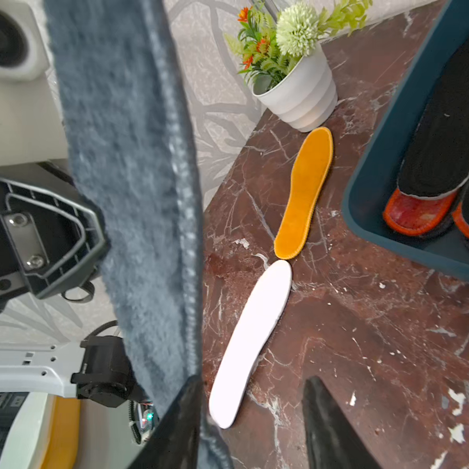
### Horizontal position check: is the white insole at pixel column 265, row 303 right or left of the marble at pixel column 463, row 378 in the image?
left

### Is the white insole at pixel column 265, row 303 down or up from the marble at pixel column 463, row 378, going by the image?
up

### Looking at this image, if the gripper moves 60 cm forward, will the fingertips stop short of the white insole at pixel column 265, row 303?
Nope

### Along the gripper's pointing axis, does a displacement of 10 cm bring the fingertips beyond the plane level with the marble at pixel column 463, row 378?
Yep

